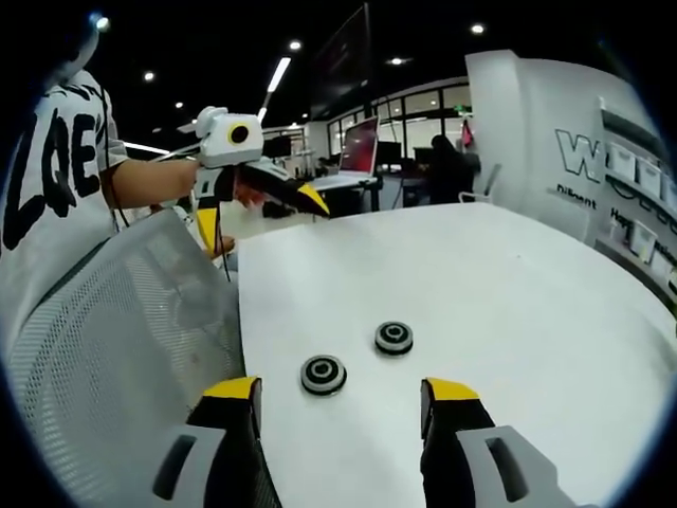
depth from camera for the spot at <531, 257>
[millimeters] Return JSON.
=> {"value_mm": 418}
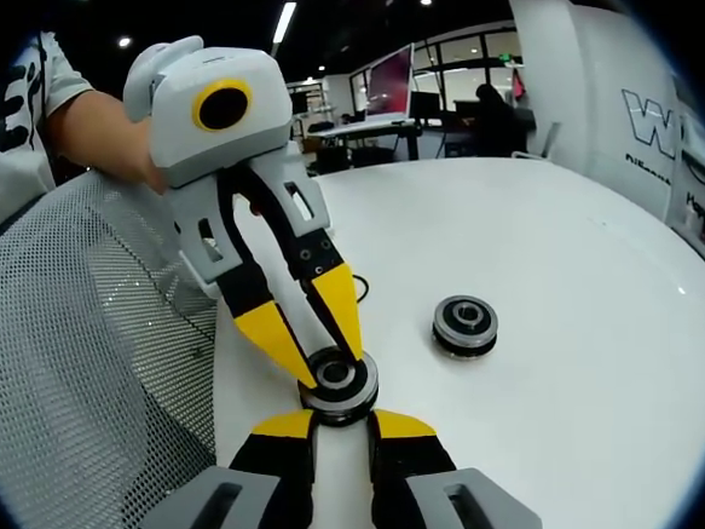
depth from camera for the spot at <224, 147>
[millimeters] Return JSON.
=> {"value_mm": 106}
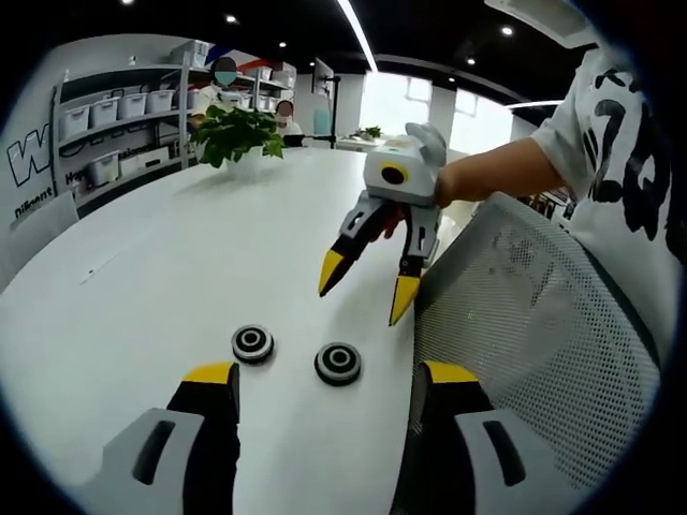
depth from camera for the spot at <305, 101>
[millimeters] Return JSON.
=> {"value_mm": 4292}
